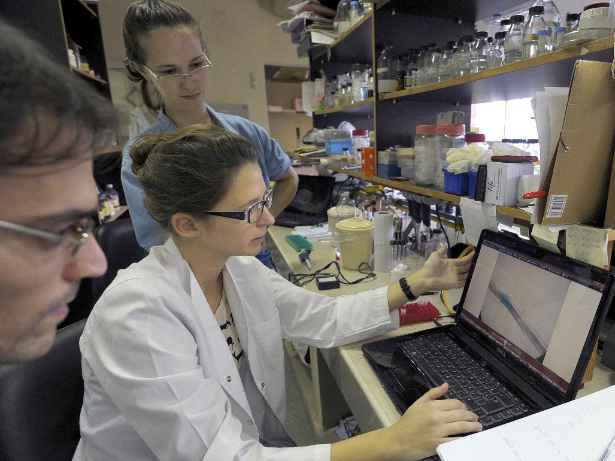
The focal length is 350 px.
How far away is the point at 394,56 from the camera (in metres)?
1.45

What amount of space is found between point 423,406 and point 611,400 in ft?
1.13

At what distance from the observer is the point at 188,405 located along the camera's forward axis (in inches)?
26.7

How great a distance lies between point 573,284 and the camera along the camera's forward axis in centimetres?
68

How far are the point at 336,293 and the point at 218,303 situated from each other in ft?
1.56

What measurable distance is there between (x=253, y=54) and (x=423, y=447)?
4.14 metres

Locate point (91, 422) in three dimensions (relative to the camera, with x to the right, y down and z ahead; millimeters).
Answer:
(-459, 412, 794)

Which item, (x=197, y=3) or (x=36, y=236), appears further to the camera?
(x=197, y=3)

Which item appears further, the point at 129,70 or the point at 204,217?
the point at 129,70

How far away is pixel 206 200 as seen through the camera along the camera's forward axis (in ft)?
2.84

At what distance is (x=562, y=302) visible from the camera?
70 cm

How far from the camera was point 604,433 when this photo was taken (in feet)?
1.79

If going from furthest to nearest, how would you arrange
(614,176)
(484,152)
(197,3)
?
(197,3) → (484,152) → (614,176)

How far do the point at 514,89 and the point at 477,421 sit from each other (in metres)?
1.01

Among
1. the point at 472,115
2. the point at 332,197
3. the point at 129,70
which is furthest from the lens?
the point at 332,197

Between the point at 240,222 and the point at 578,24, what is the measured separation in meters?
0.83

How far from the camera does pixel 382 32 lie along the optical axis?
140 centimetres

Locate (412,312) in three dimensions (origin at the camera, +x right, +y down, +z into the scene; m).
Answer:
(0.33, 0.26, 1.08)

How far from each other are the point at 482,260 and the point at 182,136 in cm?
85

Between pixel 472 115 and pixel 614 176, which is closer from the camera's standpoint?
pixel 614 176

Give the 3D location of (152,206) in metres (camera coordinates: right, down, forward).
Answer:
(-0.39, -0.06, 0.92)

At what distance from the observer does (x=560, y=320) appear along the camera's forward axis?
699mm

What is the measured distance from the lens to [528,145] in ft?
4.34
